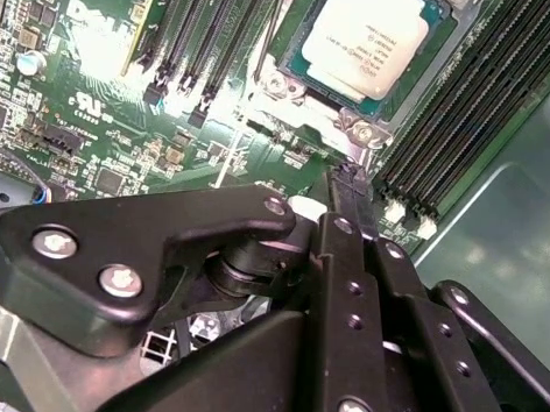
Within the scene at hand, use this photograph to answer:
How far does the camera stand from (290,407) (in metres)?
0.07

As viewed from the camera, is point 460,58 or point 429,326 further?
point 460,58

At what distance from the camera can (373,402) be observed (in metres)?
0.07

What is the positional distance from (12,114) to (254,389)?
0.21 meters

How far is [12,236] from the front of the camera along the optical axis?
71 mm

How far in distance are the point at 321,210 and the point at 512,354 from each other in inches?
2.59

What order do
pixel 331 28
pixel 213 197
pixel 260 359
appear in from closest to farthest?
pixel 260 359 → pixel 213 197 → pixel 331 28

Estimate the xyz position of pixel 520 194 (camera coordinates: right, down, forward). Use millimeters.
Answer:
(111, -5, 203)

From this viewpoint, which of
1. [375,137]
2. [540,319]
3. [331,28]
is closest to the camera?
[540,319]

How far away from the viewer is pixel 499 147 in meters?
0.22

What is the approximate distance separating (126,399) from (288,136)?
6.99 inches

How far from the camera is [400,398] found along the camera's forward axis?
0.262ft

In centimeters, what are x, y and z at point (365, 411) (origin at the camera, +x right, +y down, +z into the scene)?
(1.3, 2.9, 6.4)

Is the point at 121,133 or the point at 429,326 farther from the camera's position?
the point at 121,133

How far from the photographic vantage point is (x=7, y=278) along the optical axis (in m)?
0.07

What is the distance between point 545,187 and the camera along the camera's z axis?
0.19 m

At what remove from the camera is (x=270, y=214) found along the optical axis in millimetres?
112

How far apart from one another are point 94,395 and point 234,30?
16.8 cm

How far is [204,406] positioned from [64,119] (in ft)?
0.64

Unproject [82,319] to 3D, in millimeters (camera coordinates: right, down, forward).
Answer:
(-27, 16, 66)

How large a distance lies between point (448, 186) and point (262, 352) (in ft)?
0.60

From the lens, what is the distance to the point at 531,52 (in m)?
0.20
